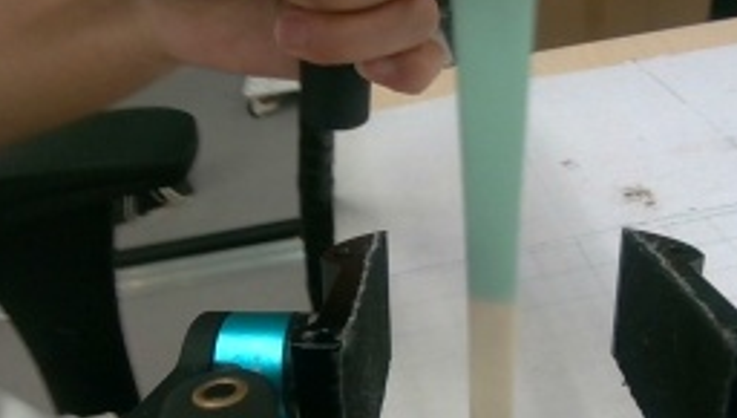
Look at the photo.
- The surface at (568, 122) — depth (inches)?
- 16.5 in, roughly.
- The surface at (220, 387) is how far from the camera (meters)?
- It's about 0.071 m away.
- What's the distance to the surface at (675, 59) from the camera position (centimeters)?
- Around 47.9 cm.
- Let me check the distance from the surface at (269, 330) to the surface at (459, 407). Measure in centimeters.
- 18.0 cm or so.
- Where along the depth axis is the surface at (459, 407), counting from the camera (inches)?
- Somewhere near 9.5 in.
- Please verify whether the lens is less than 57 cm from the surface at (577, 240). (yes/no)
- yes
